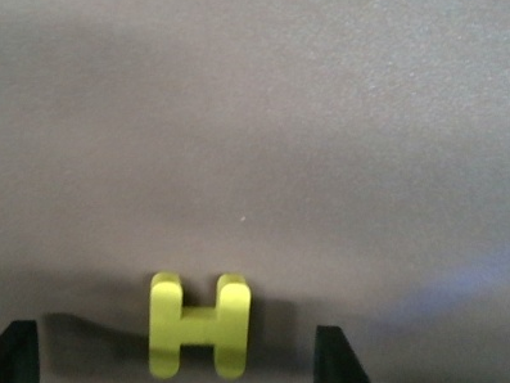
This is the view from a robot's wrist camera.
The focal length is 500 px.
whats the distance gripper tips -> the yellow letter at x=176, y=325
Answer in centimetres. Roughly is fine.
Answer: 2 cm
